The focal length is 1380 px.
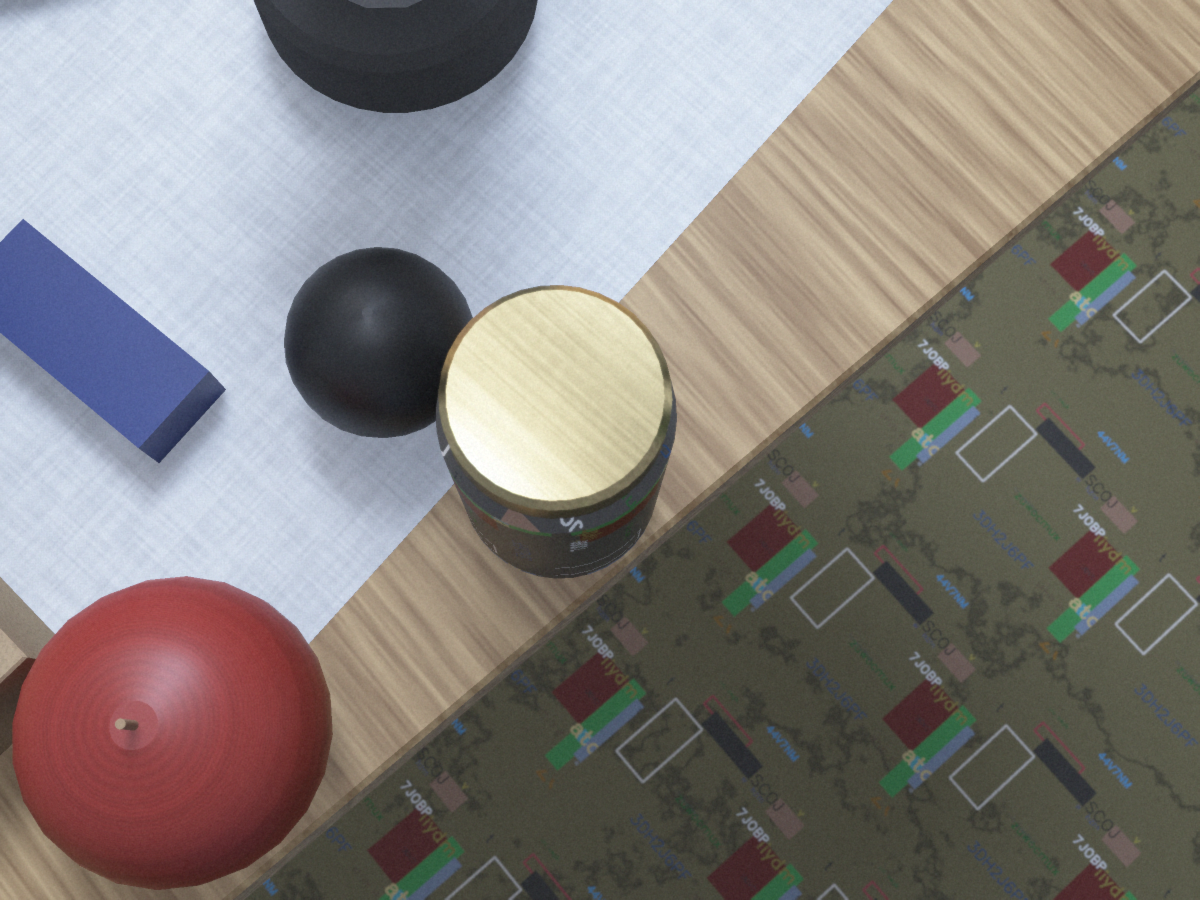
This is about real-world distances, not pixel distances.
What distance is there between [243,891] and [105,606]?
10.4cm

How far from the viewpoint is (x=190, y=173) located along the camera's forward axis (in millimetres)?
453

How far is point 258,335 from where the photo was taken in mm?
441

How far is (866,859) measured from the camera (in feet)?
4.038

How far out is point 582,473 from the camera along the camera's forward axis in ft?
1.057

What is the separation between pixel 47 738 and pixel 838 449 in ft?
3.417

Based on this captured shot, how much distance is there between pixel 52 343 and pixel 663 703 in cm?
90.9

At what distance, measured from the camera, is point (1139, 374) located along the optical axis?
1.337 meters

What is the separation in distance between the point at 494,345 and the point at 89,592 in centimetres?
17.5

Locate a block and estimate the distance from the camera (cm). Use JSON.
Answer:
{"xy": [99, 345], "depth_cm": 41.8}

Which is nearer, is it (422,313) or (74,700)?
(74,700)

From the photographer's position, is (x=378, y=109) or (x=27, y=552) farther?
(x=378, y=109)

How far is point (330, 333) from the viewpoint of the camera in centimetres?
38.5

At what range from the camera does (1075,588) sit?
128.9cm

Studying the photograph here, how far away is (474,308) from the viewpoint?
445mm

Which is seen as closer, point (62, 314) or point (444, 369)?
point (444, 369)

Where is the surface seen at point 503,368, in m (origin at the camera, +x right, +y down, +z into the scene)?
(-0.023, -0.019, 0.328)

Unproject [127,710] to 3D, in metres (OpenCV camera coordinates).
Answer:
(-0.116, 0.064, 0.339)
